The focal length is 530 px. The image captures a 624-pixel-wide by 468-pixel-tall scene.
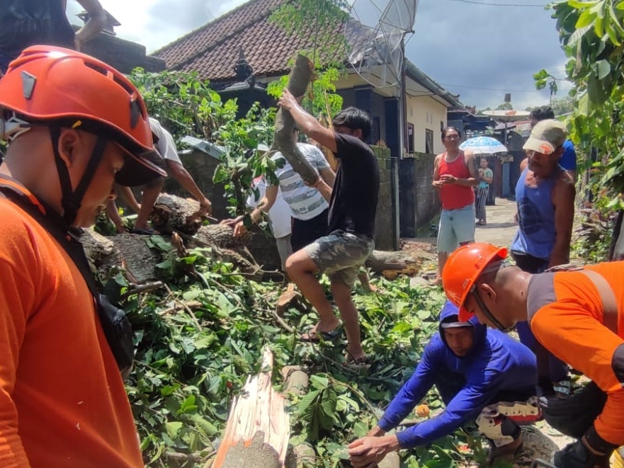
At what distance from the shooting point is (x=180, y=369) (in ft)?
12.6

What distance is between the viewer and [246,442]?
9.52ft

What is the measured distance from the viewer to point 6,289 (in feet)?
4.00

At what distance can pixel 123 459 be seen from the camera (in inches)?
60.6

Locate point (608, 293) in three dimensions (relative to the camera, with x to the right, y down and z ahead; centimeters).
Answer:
(116, 23, 202)

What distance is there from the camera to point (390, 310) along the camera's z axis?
19.4ft

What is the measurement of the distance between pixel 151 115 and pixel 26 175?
8.67 metres

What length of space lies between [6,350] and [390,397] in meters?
3.45

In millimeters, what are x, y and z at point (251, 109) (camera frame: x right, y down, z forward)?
(-1064, -2206, 9671)

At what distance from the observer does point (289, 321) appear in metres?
5.33

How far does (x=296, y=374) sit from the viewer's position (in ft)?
13.5

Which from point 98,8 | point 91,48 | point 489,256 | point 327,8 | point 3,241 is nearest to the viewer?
point 3,241

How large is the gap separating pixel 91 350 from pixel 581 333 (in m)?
1.65

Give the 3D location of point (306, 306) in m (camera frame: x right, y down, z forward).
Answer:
(-0.05, 0.77, 5.55)

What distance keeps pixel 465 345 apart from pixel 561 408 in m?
0.84

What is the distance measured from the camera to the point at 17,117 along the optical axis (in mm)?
1499

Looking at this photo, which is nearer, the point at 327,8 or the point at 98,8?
the point at 98,8

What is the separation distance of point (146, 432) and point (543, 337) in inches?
92.5

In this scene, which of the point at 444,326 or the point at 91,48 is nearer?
the point at 444,326

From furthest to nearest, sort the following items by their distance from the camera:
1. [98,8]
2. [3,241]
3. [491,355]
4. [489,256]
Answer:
[98,8], [491,355], [489,256], [3,241]

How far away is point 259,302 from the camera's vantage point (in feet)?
17.4

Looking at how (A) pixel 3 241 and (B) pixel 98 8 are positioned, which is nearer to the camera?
(A) pixel 3 241

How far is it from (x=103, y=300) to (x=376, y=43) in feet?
32.0
